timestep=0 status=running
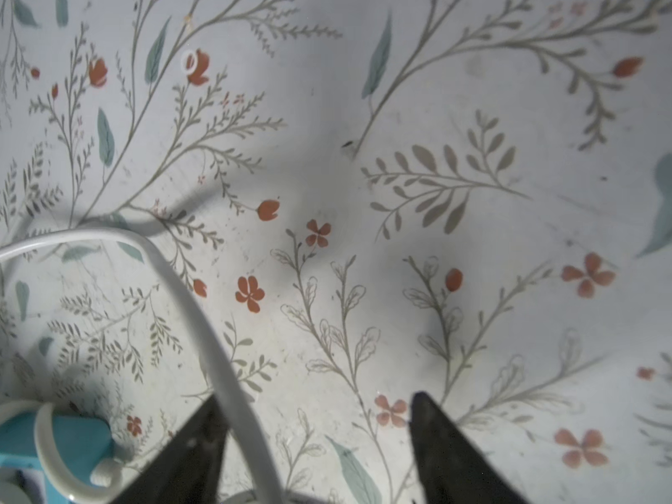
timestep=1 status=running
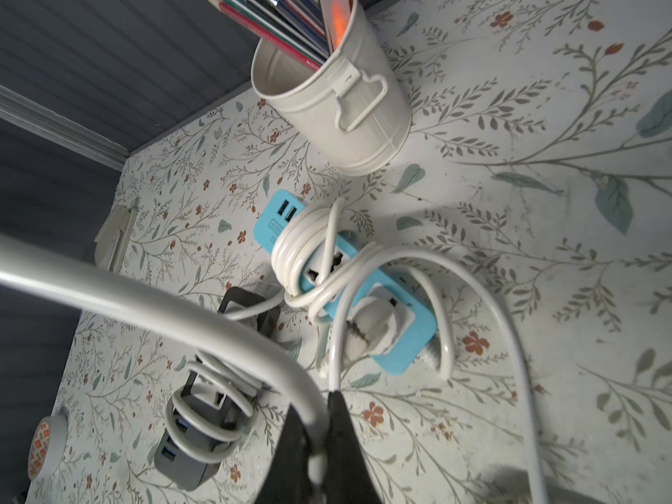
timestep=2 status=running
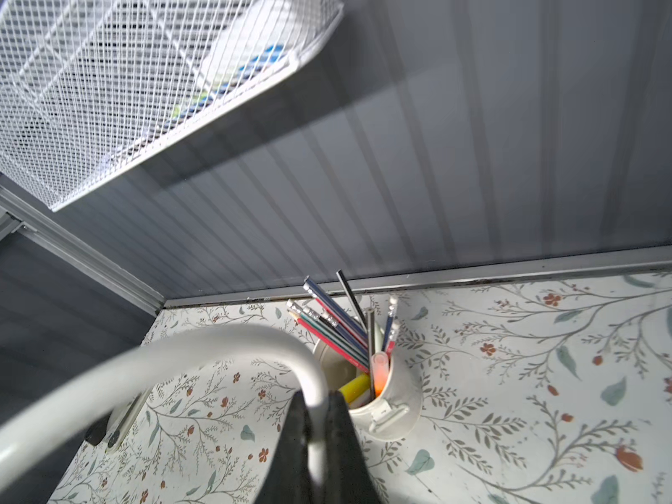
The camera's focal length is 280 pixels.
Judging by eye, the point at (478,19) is 8.7 inches from the camera.
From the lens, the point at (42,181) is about 11.1 inches away.
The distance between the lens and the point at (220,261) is 23.1 inches.
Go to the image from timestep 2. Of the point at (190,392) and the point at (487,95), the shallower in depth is the point at (487,95).
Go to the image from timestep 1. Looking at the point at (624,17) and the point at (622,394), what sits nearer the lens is the point at (622,394).
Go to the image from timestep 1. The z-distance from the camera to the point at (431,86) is 10.3 inches.
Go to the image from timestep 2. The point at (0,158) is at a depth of 10.5 inches.
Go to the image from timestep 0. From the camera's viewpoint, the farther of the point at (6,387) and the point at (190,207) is the point at (6,387).
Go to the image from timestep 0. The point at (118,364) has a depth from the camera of 6.8 inches.
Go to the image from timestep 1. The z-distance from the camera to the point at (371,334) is 6.6 inches.
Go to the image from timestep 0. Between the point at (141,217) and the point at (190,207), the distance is 1.5 inches.
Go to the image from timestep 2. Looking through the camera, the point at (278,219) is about 17.6 inches away.
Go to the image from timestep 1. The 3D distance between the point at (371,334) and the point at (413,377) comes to 2.7 inches.
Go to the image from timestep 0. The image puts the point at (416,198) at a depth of 4.2 inches.
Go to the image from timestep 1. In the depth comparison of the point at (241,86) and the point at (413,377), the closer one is the point at (413,377).
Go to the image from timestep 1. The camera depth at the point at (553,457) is 6.5 inches.
